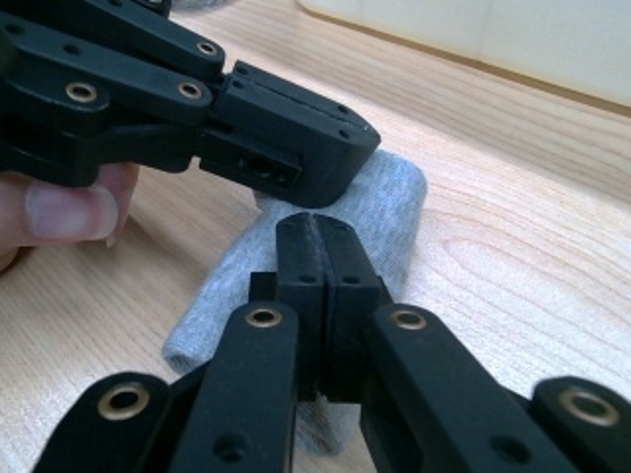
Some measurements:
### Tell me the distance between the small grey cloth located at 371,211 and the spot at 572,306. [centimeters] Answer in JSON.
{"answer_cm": 6.5}

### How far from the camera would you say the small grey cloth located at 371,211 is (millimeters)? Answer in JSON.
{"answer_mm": 106}

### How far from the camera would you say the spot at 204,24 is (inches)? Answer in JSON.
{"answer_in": 9.0}

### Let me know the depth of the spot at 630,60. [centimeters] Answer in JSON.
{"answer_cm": 14.8}

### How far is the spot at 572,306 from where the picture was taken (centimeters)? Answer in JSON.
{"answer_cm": 12.4}

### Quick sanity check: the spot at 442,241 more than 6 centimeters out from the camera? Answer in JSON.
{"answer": true}

